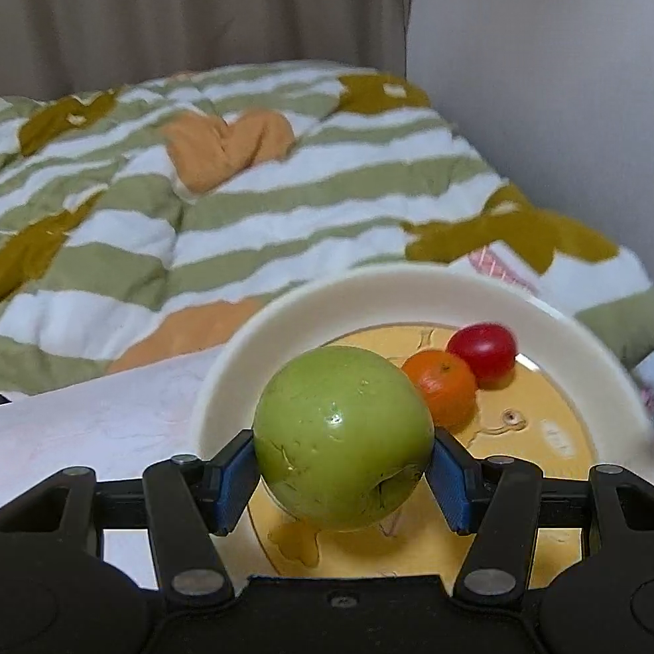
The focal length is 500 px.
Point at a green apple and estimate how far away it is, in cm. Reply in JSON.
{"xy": [342, 426], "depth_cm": 12.2}
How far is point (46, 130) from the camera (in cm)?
80.9
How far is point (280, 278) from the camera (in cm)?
51.2
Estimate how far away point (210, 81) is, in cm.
96.7
